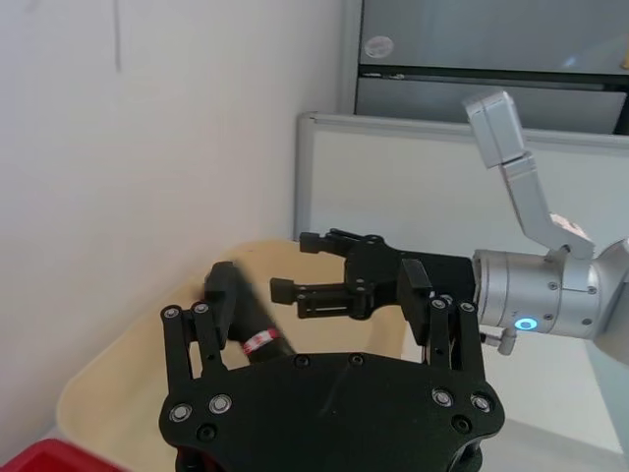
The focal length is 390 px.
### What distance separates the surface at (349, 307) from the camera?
27.5 centimeters

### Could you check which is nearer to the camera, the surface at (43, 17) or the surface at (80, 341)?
The surface at (43, 17)

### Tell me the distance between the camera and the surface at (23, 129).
30.0 centimeters

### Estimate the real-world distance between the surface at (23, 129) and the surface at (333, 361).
31.9 centimeters

